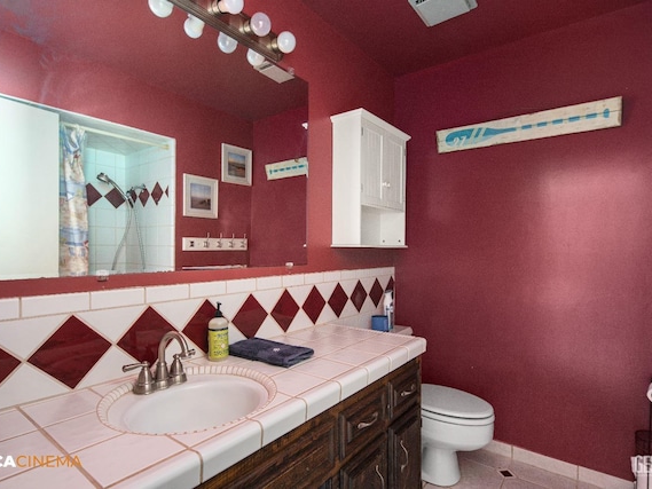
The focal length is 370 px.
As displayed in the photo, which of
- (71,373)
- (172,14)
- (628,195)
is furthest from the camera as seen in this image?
(628,195)

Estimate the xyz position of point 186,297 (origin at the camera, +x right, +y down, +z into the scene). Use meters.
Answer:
(-0.52, 0.19, 1.35)

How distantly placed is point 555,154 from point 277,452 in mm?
2186

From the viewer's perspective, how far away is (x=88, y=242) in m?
1.10

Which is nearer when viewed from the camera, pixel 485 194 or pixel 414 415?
pixel 414 415

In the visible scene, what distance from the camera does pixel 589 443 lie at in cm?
209

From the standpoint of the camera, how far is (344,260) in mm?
2256

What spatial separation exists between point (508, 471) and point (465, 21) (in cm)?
260

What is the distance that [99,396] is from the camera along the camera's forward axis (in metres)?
1.02

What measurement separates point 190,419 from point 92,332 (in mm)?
400

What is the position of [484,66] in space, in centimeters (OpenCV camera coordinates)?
(102, -115, 243)

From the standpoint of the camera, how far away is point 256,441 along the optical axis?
2.81 feet

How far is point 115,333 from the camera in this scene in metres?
1.14

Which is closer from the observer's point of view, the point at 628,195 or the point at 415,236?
the point at 628,195

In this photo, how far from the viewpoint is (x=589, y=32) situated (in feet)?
6.94

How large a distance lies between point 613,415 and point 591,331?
1.46 feet

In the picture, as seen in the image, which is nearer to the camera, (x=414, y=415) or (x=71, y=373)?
(x=71, y=373)

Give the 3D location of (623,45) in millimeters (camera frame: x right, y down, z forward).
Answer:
(1591, -1067, 2032)

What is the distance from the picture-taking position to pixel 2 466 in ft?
2.30

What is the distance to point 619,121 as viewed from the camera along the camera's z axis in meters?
2.01

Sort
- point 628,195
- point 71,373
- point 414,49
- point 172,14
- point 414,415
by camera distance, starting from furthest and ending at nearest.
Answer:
point 414,49 → point 628,195 → point 414,415 → point 172,14 → point 71,373

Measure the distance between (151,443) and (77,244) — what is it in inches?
25.0

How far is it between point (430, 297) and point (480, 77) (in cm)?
150
